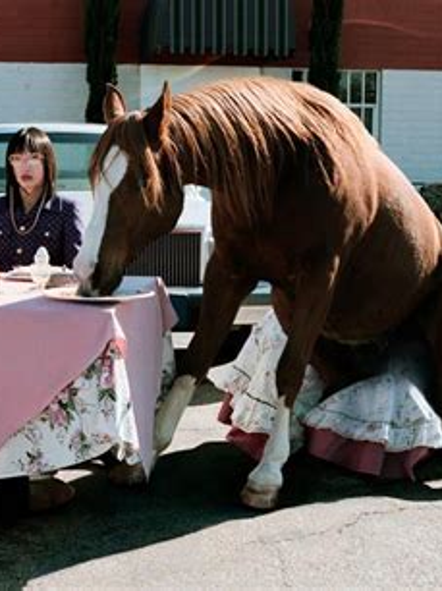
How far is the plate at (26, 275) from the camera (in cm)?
474.6
